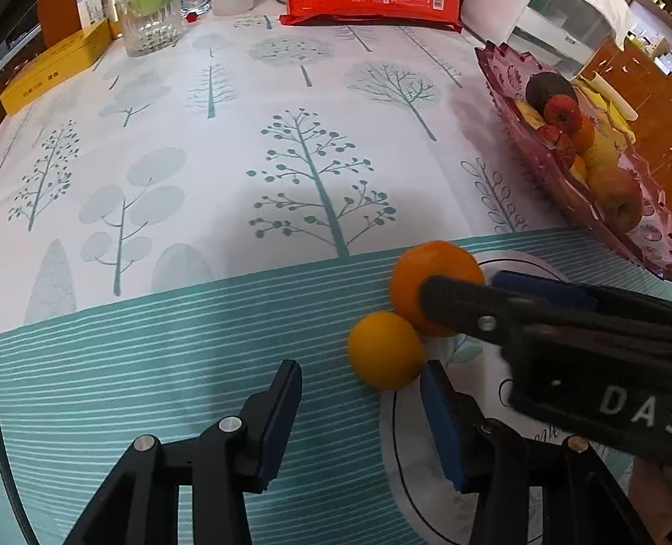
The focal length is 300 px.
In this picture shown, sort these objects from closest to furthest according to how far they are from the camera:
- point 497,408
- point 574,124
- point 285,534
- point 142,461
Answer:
point 142,461 < point 285,534 < point 497,408 < point 574,124

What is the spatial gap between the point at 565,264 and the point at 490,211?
0.079 m

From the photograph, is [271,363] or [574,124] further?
[574,124]

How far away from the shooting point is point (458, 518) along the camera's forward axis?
4.29 inches

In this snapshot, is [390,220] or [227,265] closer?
[227,265]

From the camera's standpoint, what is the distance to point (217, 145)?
17.9cm

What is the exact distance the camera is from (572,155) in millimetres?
147

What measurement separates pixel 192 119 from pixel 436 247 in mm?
194

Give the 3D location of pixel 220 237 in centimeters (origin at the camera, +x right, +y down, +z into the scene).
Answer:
(-6.2, -1.9, 15.3)

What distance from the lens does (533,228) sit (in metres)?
0.193

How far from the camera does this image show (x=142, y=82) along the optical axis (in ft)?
0.676

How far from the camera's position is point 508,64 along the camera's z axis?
214 mm

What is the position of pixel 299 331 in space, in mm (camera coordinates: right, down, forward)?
(-17, 28, 140)

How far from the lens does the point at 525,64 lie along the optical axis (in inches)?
8.72

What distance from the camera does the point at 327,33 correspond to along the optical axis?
27.4 cm

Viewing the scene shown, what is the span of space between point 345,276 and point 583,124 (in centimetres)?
24.4

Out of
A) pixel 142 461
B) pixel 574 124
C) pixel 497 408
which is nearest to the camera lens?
pixel 142 461

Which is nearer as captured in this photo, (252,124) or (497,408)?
(497,408)

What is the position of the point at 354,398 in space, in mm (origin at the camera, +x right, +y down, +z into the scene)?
(8, 58, 131)

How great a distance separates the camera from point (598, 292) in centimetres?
10.3

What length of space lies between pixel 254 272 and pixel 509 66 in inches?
12.10

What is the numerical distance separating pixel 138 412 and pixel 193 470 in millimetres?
86

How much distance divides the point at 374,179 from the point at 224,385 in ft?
0.480
